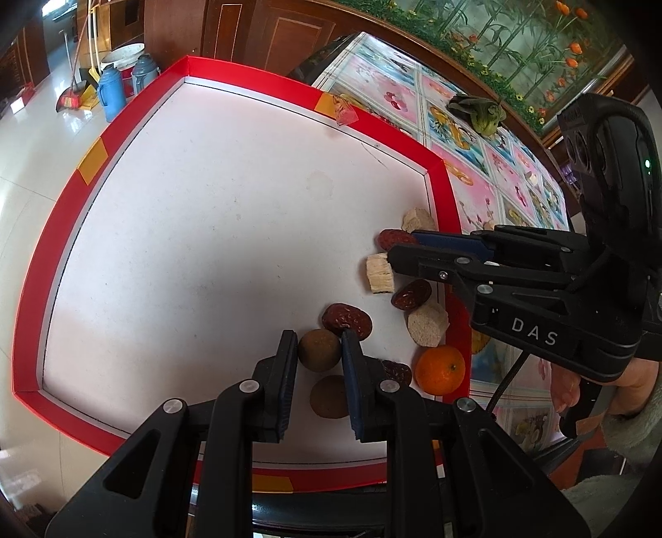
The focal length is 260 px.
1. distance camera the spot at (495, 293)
It's 8.0 cm away.
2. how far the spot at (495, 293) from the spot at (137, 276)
Around 16.4 cm.
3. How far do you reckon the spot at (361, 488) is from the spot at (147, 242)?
They're about 19.4 cm apart.
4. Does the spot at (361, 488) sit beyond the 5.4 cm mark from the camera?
Yes
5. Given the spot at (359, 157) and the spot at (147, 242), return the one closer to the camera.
The nearer one is the spot at (147, 242).
